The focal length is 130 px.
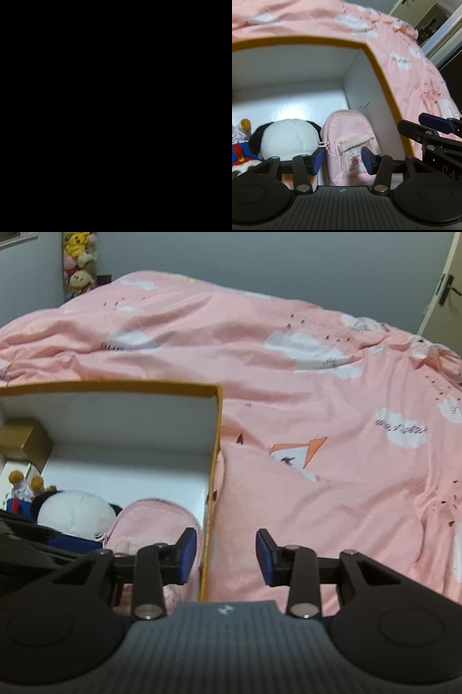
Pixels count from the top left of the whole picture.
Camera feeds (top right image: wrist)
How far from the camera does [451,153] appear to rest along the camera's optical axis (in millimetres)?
74

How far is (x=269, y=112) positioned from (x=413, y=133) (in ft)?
0.700

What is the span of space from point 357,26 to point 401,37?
1.635 feet

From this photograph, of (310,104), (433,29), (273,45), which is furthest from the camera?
(433,29)

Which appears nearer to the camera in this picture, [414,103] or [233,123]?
[233,123]

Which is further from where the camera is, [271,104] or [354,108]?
[354,108]

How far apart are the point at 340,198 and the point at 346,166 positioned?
112 mm

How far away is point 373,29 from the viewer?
568mm

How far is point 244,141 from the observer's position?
124 mm

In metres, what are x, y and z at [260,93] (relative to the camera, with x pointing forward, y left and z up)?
(0.196, 0.154, 0.039)

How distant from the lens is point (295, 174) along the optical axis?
2.72 inches

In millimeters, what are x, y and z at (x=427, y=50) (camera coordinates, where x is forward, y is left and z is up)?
(2472, -1953, 1556)

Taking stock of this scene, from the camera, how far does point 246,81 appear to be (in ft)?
0.555

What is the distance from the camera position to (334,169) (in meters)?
0.156

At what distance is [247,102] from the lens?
0.180m

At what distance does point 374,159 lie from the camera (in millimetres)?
105

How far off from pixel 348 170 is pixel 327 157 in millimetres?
33
